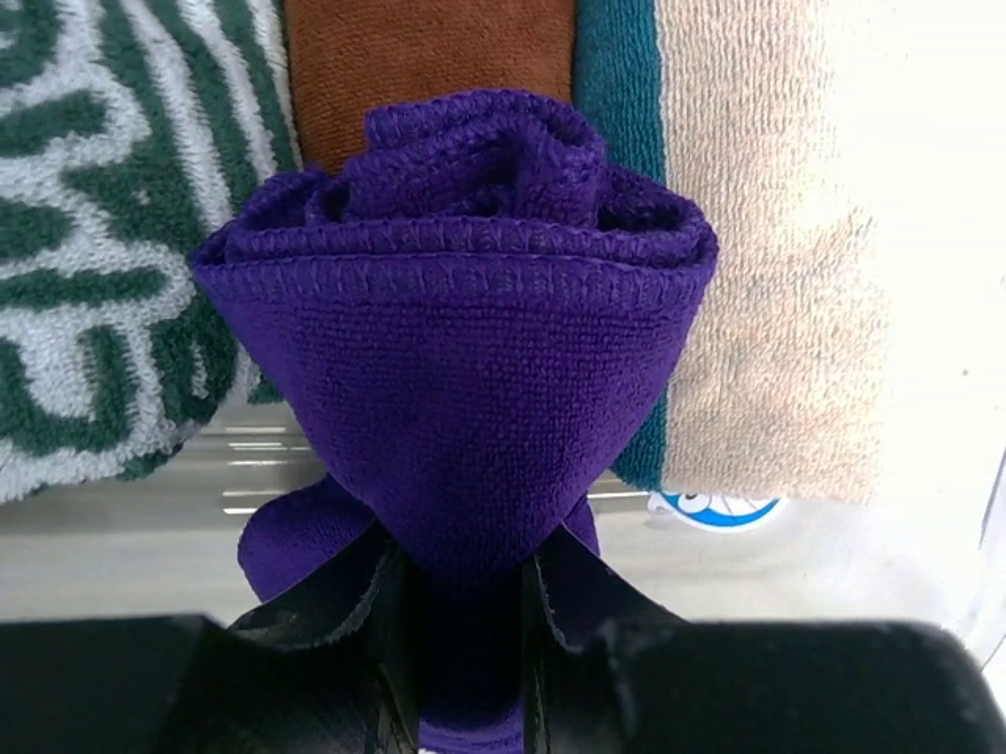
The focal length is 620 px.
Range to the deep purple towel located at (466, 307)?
8.0 centimetres
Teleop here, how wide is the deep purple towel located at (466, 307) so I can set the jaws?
7.1 centimetres
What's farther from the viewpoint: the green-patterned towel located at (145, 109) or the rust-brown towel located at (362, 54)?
the rust-brown towel
